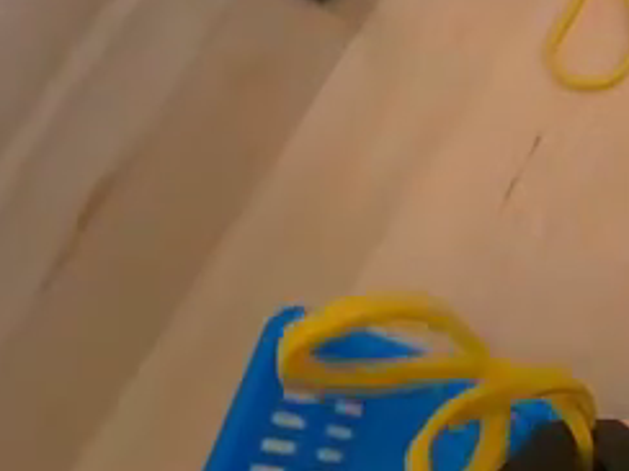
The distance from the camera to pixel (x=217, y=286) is 0.28 m.
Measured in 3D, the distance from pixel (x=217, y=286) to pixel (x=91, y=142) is 0.07 m.
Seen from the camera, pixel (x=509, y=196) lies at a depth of 0.25 m.
